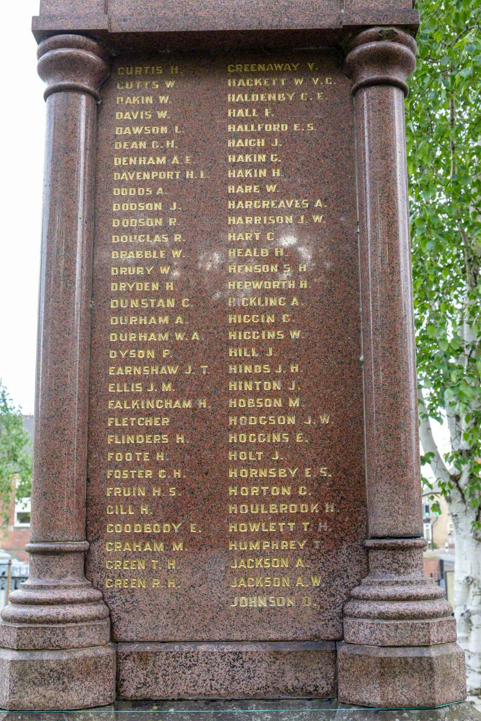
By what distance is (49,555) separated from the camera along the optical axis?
482 centimetres

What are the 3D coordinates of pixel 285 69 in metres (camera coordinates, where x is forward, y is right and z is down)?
(5.77, 0.35, -2.28)

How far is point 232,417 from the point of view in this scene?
522cm

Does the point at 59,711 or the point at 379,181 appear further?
the point at 379,181

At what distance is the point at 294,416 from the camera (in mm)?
5203

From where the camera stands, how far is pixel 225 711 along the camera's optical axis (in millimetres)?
4562

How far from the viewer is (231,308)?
538cm

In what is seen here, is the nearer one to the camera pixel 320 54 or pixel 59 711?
pixel 59 711

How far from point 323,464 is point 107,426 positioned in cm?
155

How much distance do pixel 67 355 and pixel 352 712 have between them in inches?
115

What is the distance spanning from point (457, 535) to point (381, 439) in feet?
23.5

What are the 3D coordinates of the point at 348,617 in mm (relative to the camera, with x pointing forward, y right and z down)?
(4730, 694, 1656)

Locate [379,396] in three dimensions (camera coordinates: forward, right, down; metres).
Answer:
(4.99, 0.94, 0.24)

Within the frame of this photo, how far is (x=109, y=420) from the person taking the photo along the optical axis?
525cm

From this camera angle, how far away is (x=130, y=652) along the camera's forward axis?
4781 mm

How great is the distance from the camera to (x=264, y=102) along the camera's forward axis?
572 centimetres

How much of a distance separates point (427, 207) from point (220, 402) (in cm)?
608

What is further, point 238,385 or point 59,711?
point 238,385

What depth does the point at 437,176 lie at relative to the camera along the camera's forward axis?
11.4 meters

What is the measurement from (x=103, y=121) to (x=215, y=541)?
3.28 meters

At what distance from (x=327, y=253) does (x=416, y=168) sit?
247 inches
